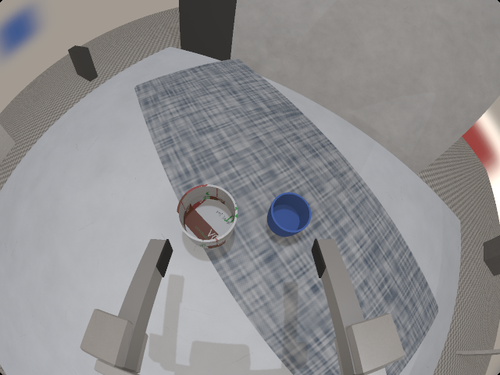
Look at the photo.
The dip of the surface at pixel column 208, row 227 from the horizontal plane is 0 deg.
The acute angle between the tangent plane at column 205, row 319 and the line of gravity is 90 deg.
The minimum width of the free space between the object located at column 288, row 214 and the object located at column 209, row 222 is 31 millimeters.
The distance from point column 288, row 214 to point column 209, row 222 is 80 millimeters.
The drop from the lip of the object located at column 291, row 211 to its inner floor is 23 millimeters.
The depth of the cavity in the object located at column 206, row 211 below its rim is 26 millimeters.
